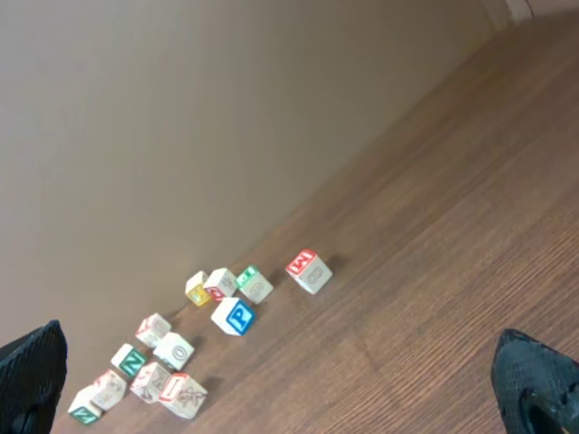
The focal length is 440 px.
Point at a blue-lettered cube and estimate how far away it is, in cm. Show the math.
Position in the image: (234, 315)
Edge pixels: (218, 305), (248, 326)
Size in pixels = √((248 − 218)² + (326 − 305)²) = 37 px
Real size ≈ 4.1 cm
Distance from the camera = focal length × real size ÷ size in pixels = 440 × 4.1 ÷ 37 = 48.8 cm
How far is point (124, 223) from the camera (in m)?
0.60
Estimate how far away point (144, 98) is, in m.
0.56
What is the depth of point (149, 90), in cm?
56.5
